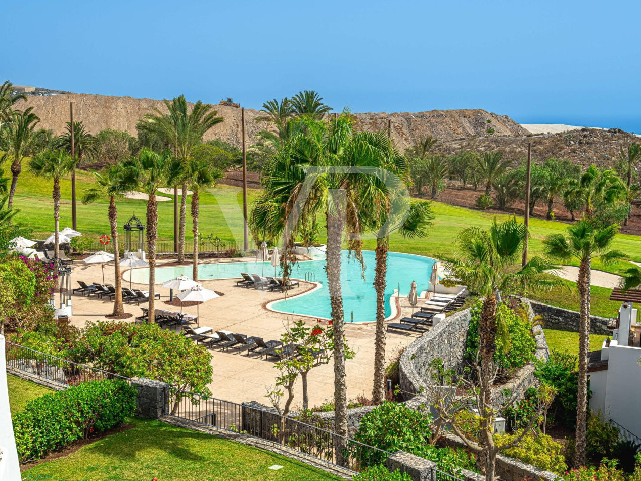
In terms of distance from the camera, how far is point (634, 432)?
20762mm

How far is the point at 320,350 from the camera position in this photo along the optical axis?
19.7 metres

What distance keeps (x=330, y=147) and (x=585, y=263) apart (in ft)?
28.2

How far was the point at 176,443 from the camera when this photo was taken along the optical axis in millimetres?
13652

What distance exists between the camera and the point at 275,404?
14.7 m

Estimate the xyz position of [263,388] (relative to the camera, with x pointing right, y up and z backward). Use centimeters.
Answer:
(-169, -439, -1838)

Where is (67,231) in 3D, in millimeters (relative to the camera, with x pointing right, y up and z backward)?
(-15605, 530, -37915)

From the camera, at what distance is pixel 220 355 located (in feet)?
70.4

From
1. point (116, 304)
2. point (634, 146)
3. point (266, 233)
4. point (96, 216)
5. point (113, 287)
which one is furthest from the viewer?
point (634, 146)

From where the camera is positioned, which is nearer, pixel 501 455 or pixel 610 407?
pixel 501 455

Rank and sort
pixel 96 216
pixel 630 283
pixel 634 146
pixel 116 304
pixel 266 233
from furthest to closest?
pixel 634 146 > pixel 96 216 > pixel 116 304 > pixel 630 283 > pixel 266 233

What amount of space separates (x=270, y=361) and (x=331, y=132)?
10102 mm

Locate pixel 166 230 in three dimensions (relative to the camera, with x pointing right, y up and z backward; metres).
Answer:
(-13.59, 0.89, -54.27)

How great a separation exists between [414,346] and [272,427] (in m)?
7.24

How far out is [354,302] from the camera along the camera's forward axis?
3233 centimetres

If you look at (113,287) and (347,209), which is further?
(113,287)

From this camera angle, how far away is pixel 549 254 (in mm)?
17588

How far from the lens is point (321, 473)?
1260 cm

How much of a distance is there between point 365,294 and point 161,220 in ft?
102

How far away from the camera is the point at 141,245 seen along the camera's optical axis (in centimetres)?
3969

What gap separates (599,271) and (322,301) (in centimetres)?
2281

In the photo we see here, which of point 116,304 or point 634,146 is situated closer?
point 116,304

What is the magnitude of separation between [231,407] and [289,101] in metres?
33.0
